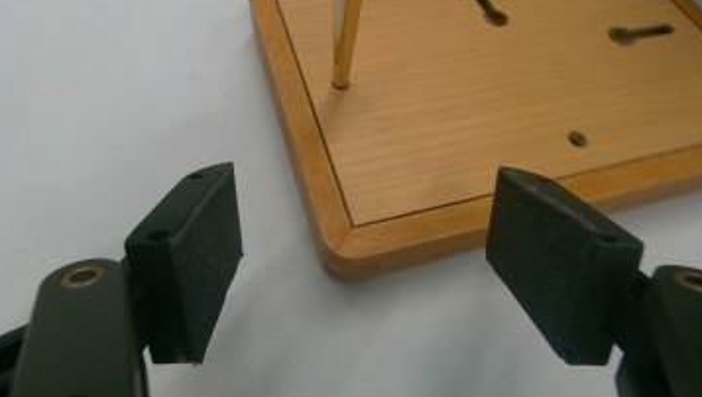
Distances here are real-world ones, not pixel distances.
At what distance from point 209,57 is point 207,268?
114 mm

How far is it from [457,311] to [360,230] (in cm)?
3.7

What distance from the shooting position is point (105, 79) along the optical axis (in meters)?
0.159

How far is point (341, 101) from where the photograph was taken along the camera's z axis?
0.478ft

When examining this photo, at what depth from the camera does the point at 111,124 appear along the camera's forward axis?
149 mm

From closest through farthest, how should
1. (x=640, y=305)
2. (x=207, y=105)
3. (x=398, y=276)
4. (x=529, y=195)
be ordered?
(x=640, y=305) < (x=529, y=195) < (x=398, y=276) < (x=207, y=105)

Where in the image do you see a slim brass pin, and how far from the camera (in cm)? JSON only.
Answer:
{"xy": [347, 30], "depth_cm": 13.1}

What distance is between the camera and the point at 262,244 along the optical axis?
0.131 metres

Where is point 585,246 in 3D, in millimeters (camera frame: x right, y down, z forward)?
(41, 8, 76)

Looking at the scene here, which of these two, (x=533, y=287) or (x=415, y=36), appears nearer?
(x=533, y=287)

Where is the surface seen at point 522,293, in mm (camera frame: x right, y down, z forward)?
(37, 21, 94)

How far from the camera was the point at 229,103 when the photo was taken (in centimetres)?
15.9

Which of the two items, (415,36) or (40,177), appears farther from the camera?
(415,36)

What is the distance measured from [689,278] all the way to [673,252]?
90 mm

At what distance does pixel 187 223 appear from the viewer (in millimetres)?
76

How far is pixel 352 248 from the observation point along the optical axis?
0.120 meters

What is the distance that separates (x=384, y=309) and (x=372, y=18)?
0.110 meters

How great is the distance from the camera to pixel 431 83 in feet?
0.500
